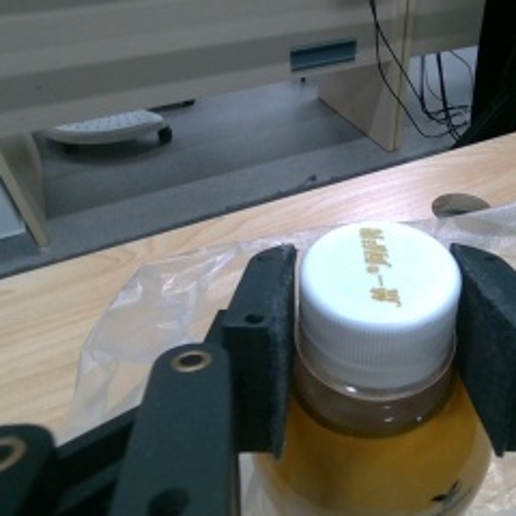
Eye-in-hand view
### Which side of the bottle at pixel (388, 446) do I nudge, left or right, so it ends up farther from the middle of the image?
Left

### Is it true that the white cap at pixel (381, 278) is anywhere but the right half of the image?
No

